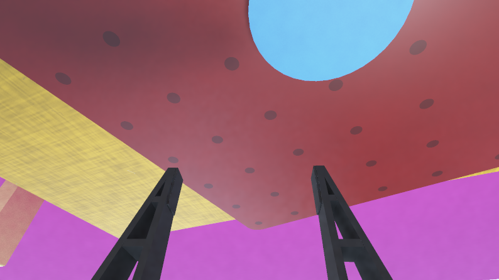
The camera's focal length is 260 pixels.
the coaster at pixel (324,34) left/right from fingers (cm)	right by 4.9
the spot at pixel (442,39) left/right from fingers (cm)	right by 13.3
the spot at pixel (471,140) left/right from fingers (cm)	right by 21.7
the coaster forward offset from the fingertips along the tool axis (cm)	9.6
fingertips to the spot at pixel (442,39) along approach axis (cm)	10.2
